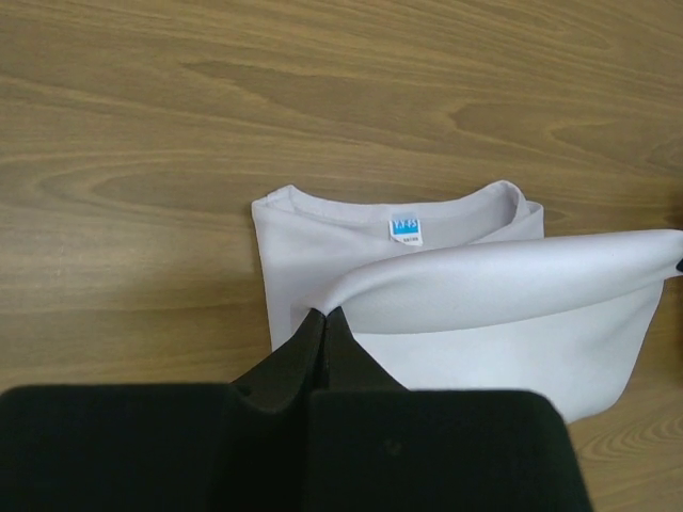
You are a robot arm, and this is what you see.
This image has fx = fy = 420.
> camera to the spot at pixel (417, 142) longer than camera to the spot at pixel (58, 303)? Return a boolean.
True
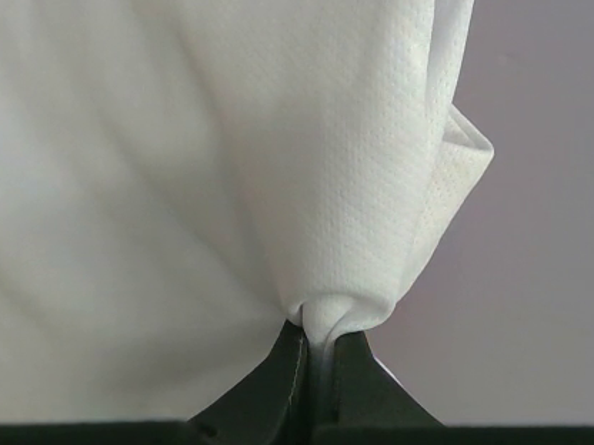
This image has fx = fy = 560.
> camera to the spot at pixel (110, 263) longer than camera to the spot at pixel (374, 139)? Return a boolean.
True
